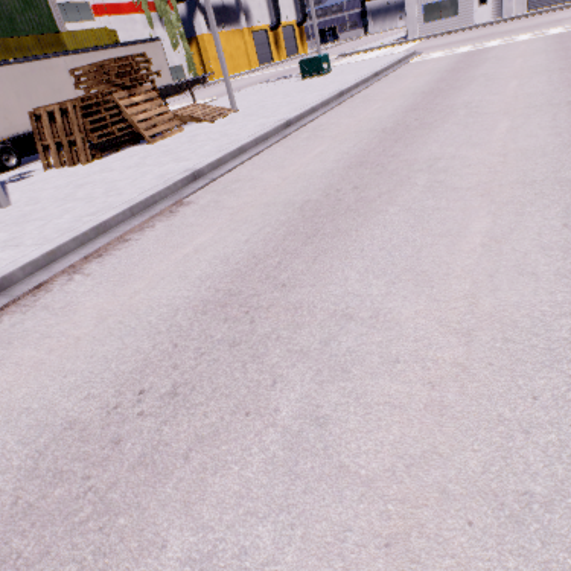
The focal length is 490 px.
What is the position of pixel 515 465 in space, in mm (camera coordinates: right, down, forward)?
(1217, 953, 2520)

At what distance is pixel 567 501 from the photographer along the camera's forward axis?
2.27 metres

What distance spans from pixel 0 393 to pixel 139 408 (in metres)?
1.59

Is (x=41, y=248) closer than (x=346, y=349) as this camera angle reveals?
No

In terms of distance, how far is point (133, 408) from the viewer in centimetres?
372

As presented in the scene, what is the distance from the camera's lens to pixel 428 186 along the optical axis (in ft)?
23.0

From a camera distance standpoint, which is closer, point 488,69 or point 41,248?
point 41,248

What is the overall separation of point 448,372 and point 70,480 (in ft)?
8.60

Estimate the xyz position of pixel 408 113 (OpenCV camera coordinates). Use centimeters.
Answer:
(316, -436, 1261)

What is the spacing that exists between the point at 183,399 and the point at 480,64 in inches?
756

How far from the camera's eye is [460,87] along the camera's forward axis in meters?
14.6

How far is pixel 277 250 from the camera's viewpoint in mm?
6044

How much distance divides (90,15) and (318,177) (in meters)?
44.8

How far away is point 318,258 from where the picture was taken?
18.2 feet

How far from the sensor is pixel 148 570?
2435mm

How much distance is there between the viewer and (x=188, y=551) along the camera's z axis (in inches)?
97.7

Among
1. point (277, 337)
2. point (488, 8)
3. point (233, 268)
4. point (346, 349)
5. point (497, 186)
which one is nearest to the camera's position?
point (346, 349)

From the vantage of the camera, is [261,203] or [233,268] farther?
[261,203]

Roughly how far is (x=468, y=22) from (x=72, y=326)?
4874 centimetres

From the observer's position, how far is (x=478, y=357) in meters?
3.38

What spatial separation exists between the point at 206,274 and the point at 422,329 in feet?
9.49

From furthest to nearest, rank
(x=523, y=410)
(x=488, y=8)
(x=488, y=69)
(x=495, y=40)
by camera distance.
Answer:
(x=488, y=8)
(x=495, y=40)
(x=488, y=69)
(x=523, y=410)

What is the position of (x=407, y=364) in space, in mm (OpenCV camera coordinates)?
(880, 576, 3476)
